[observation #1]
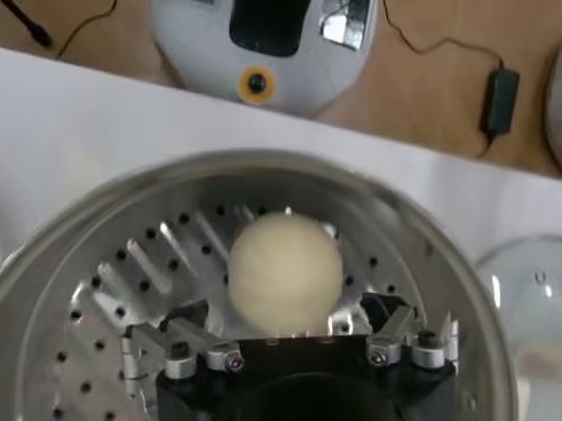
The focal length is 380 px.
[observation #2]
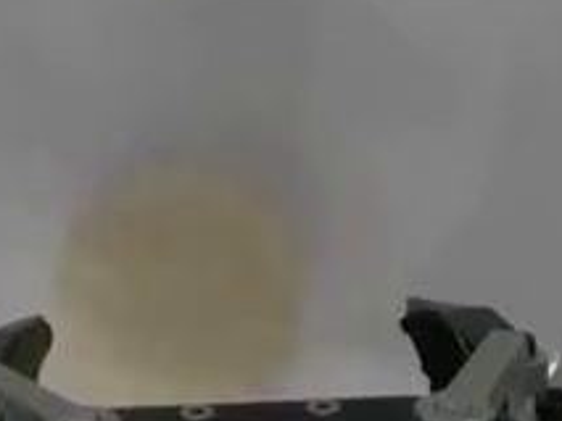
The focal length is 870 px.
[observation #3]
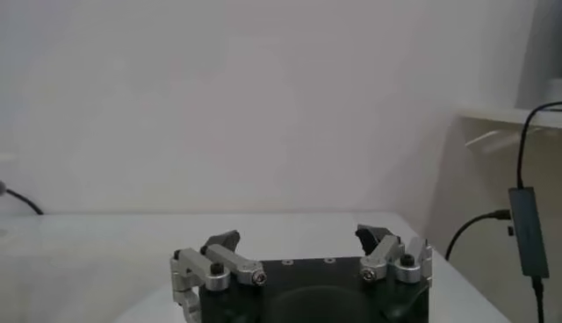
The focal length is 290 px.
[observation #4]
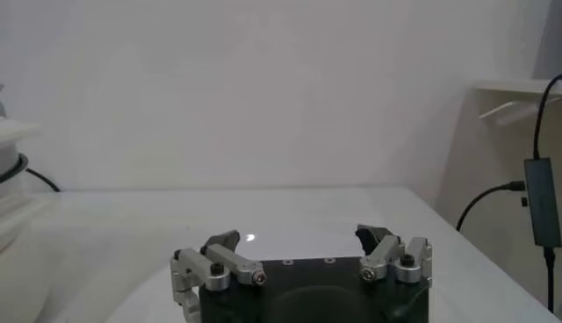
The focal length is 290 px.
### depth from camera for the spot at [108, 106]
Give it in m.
0.546 m

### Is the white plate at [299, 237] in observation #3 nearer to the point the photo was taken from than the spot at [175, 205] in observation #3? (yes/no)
yes

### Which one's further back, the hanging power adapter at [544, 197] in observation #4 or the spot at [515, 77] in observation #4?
the spot at [515, 77] in observation #4

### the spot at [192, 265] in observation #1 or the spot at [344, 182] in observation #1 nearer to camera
the spot at [344, 182] in observation #1

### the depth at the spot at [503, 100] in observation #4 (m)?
0.505 m

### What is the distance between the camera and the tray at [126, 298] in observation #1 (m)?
0.237 m

